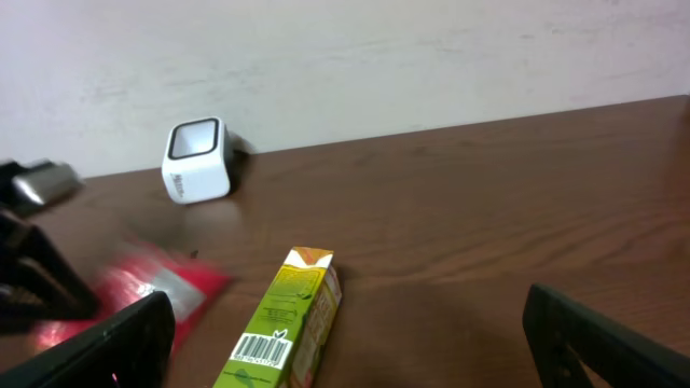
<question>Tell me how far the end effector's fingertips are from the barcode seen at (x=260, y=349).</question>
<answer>15 centimeters.</answer>
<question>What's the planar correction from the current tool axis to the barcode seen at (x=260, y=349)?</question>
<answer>5 centimeters left; 11 centimeters down.</answer>
